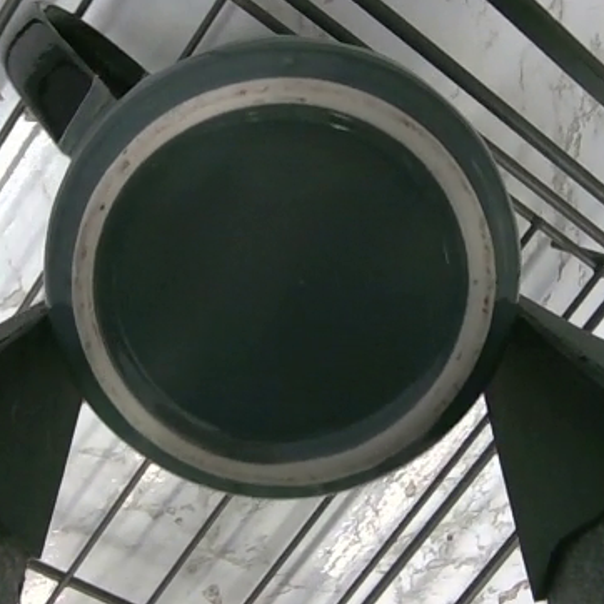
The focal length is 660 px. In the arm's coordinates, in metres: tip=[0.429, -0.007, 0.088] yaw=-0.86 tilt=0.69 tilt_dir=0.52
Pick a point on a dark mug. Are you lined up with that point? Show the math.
Dark mug: pixel (284, 249)
Going straight down, the gripper lands at: (280, 301)
Error right in the image ≈ -0.004 m
Error up in the image ≈ 0.019 m
Image right, in the arm's axes = (cos(yaw), sin(yaw)) = (cos(-0.86), sin(-0.86)) = (0.652, -0.758)
Image up, in the arm's axes = (-sin(yaw), cos(yaw)) = (0.758, 0.652)
Move = error right × image right + error up × image up = -0.004 × (0.652, -0.758) + 0.019 × (0.758, 0.652) = (0.012, 0.015) m
Goal = tip + move = (0.429, -0.007) + (0.012, 0.015) = (0.441, 0.008) m
Distance to move = √(0.012² + 0.015²) = 0.019 m
Lined up (within 0.02 m)? 0.019 < 0.02, so yes
